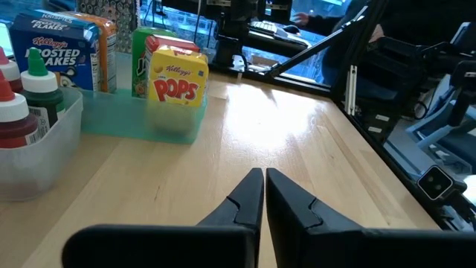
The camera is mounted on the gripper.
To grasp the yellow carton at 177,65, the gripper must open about 7.6 centimetres.
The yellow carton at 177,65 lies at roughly 31.8 centimetres from the camera.
